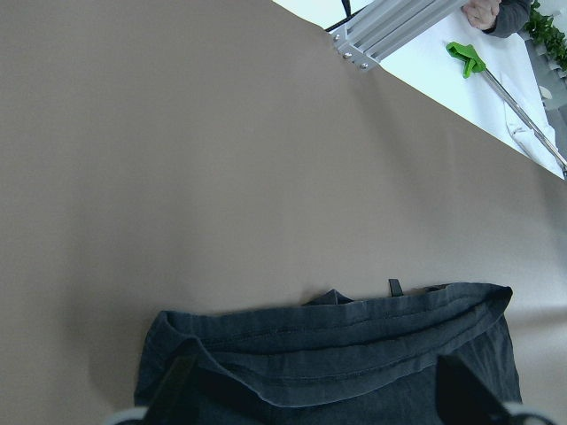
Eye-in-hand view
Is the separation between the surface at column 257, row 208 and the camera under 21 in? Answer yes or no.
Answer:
Yes.
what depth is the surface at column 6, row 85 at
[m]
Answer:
Looks like 0.265 m.
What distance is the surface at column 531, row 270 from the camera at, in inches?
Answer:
30.3 in, roughly.
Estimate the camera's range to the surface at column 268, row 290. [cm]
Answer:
It's 34.5 cm away.
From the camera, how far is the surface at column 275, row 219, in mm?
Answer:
377 mm or so.
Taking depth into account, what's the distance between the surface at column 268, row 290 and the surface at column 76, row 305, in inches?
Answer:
Around 5.8 in.
